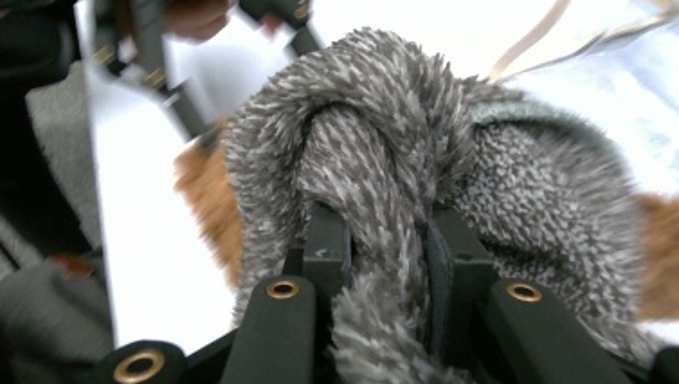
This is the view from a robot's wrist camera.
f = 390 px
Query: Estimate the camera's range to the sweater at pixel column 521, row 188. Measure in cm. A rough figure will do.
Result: about 9 cm
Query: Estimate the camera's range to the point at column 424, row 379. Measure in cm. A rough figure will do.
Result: about 7 cm
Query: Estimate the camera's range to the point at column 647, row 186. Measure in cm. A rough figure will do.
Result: about 25 cm
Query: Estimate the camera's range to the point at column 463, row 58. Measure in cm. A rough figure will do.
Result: about 33 cm
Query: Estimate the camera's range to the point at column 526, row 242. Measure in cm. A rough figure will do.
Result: about 9 cm
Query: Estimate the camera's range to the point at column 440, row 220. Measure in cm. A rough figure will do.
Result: about 9 cm
